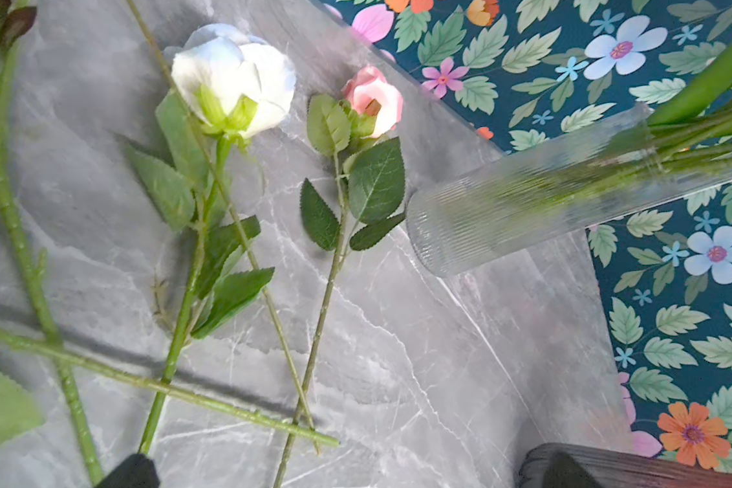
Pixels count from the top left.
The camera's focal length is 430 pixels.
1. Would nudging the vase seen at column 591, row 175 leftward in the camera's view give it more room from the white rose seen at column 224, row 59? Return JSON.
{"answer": "no"}
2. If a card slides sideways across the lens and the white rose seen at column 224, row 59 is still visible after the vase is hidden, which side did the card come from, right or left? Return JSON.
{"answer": "right"}
